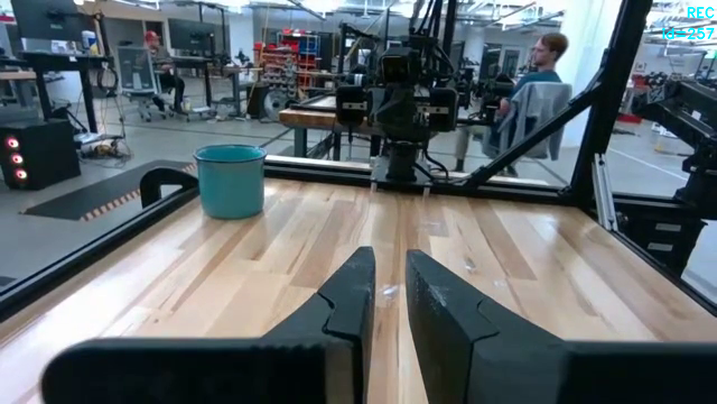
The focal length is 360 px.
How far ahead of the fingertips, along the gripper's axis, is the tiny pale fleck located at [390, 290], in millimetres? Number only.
267
